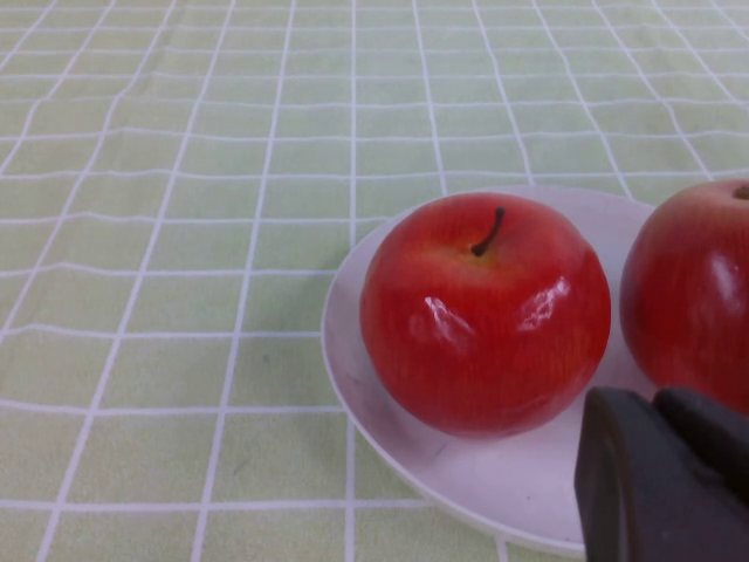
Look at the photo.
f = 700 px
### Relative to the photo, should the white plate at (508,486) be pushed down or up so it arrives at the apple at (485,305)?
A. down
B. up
B.

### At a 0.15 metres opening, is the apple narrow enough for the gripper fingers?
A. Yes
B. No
A.

